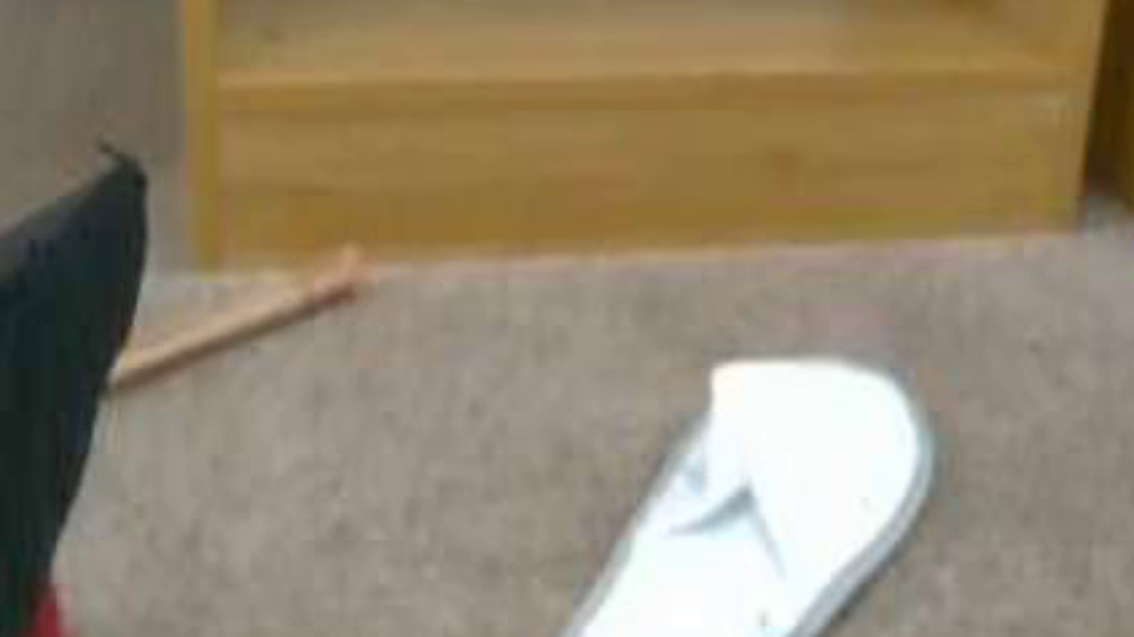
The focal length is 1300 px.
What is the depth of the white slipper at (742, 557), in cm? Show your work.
True size: about 9.0 cm
Edge pixels: (645, 502), (839, 612)
Size in pixels = sqrt((839 - 645)^2 + (612 - 502)^2) = 223 px
Distance = focal length * true size / size in pixels = 1300 * 9.0 / 223 = 52.5 cm
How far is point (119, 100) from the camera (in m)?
0.962
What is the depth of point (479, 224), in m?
0.788
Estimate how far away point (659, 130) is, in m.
0.796
